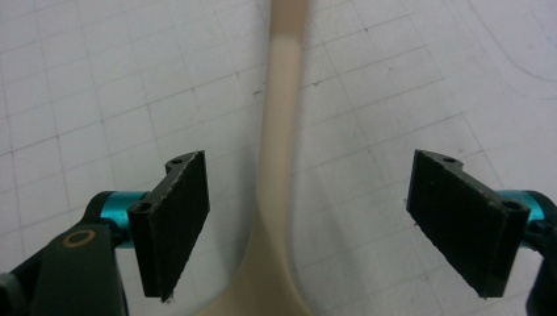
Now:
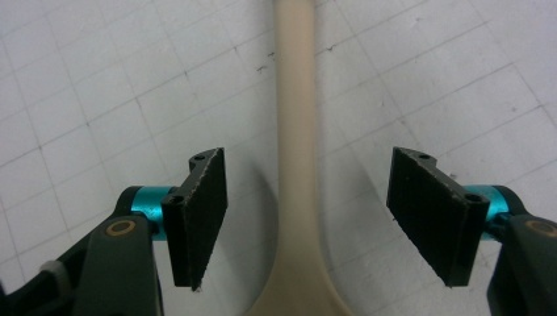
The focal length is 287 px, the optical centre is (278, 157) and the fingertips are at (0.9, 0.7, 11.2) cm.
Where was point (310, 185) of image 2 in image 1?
[283, 194]
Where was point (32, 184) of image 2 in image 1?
[44, 167]
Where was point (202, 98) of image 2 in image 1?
[204, 111]
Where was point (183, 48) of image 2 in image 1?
[193, 68]
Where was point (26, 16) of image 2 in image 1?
[65, 26]
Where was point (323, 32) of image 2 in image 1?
[311, 69]
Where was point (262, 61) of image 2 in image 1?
[258, 87]
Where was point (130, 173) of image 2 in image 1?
[133, 167]
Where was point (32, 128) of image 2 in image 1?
[53, 119]
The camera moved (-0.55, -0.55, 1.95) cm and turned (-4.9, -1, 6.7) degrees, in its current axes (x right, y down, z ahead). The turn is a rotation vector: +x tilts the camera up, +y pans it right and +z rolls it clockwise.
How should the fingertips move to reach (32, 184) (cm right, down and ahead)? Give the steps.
Same point in image 1: (44, 167)
Lens distortion: small
Corrected for the turn = (44, 167) rotated by (4.9, 1, -6.7) degrees = (54, 169)
Shift in x = 54 - 32 = 22 px
Pixels from centre = 54 - 278 = -224 px
Depth = (focal length * move right - pixels from centre * move ahead) / shift = (287 * (-0.55) - (-224) * 1.95) / 22 = (-157.85 - (-436.8)) / 22 = 278.95 / 22 = 12.7 cm
Right of the camera = (x - centre x) * depth / focal length = (32 - 278) * 12.7 / 287 = -10.9 cm
Down from the camera = (y - centre y) * depth / focal length = (184 - 157) * 12.7 / 287 = 1.2 cm
From the fingertips = (right, down, depth) - fingertips = (-10.9, 1.2, 12.7) - (0.9, 0.7, 11.2) = (-11.8, 0.5, 1.5) cm
Would closing now pinch that exact spot? no
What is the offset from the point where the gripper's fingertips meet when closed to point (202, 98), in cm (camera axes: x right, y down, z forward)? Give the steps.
Same point in image 1: (204, 111)
Lens distortion: small
Corrected for the turn = (204, 111) rotated by (4.9, 1, -6.7) degrees = (202, 95)
Shift in y = 95 - 98 = -3 px, too small to triangulate
Estimated depth ~ 11.9 cm
Right of the camera = (x - centre x) * depth / focal length = (202 - 278) * 11.9 / 287 = -3.2 cm
Down from the camera = (y - centre y) * depth / focal length = (98 - 157) * 11.9 / 287 = -2.4 cm
From the fingertips = (right, down, depth) - fingertips = (-3.2, -2.4, 11.9) - (0.9, 0.7, 11.2) = (-4.1, -3.1, 0.7) cm
Would closing now pinch that exact spot? no
